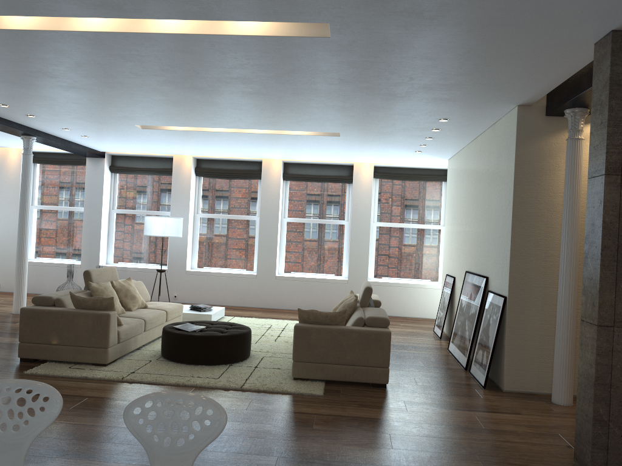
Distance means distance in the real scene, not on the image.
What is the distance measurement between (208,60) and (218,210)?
6.79 m

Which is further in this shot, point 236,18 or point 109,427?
point 109,427

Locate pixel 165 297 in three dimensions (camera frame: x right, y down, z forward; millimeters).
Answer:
(-2970, 1321, 10999)

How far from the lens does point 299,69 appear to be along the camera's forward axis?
4.80 m

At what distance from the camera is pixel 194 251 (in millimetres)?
11295

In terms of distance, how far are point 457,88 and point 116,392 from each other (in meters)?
4.26

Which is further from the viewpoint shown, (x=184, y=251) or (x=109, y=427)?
(x=184, y=251)

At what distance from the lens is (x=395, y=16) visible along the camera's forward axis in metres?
3.55

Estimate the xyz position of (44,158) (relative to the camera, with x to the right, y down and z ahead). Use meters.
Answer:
(-5.68, -1.58, 11.46)

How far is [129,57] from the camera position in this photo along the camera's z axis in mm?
4707

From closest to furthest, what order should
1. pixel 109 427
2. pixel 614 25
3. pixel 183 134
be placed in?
pixel 614 25 → pixel 109 427 → pixel 183 134

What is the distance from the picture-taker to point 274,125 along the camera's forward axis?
7.38 meters

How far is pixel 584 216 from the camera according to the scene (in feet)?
18.3

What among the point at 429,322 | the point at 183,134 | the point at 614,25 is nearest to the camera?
the point at 614,25

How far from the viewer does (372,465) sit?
3.62 m

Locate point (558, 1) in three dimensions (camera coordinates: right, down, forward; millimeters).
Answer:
(1477, -1383, 3215)

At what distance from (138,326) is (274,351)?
1700 millimetres

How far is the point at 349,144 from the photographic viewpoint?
8.57 m

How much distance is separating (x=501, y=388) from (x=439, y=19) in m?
3.89

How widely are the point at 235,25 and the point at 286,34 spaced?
393 mm

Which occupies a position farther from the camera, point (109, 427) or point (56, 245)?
point (56, 245)

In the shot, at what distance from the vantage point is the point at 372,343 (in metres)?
5.49

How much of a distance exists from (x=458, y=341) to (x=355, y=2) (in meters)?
5.02
